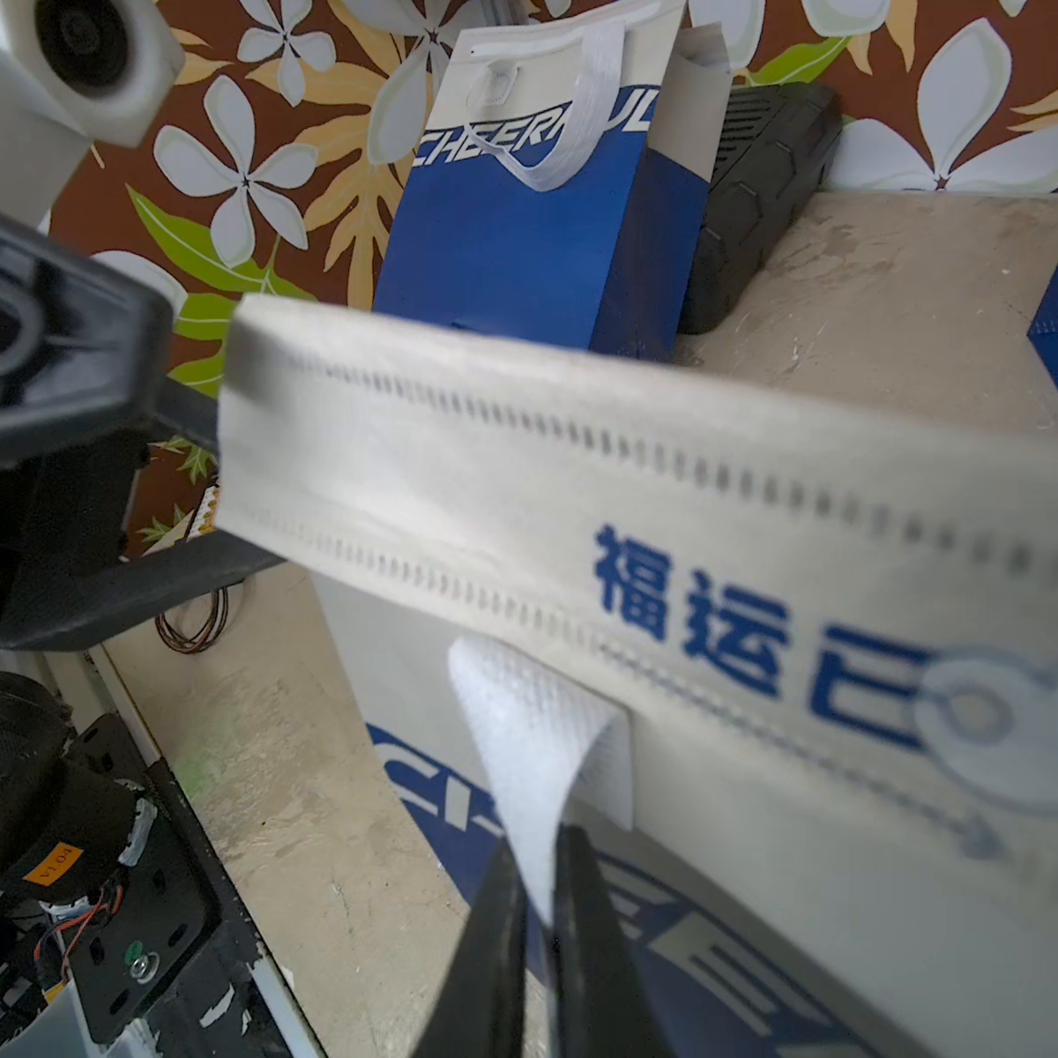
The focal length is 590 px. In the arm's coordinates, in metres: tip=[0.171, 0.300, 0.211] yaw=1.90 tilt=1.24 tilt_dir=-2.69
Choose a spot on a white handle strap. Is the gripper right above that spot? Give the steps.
White handle strap: at (553, 170)
Going straight down, the gripper lands at: (539, 865)
Error right in the picture: about 0.000 m
Error up in the picture: about 0.362 m
Picture right, in the arm's axes = (cos(yaw), sin(yaw)) = (cos(1.90), sin(1.90)) = (-0.323, 0.946)
Picture up, in the arm's axes = (-sin(yaw), cos(yaw)) = (-0.946, -0.323)
Move = error right * picture right + error up * picture up = 0.000 * (-0.323, 0.946) + 0.362 * (-0.946, -0.323) = (-0.342, -0.117) m
Target = tip + move = (0.171, 0.300) + (-0.342, -0.117) = (-0.171, 0.183) m
Distance to move = sqrt((-0.342)^2 + (-0.117)^2) = 0.361 m
Lined up (within 0.02 m)? 0.361 >= 0.02, so no
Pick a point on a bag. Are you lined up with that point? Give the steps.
Bag: at (547, 222)
Going straight down, the gripper lands at: (539, 865)
Error right in the picture: about -0.010 m
Error up in the picture: about 0.350 m
Picture right, in the arm's axes = (cos(yaw), sin(yaw)) = (cos(1.90), sin(1.90)) = (-0.323, 0.946)
Picture up, in the arm's axes = (-sin(yaw), cos(yaw)) = (-0.946, -0.323)
Move = error right * picture right + error up * picture up = -0.010 * (-0.323, 0.946) + 0.350 * (-0.946, -0.323) = (-0.328, -0.123) m
Target = tip + move = (0.171, 0.300) + (-0.328, -0.123) = (-0.157, 0.177) m
Distance to move = sqrt((-0.328)^2 + (-0.123)^2) = 0.350 m
Lined up (within 0.02 m)? 0.350 >= 0.02, so no
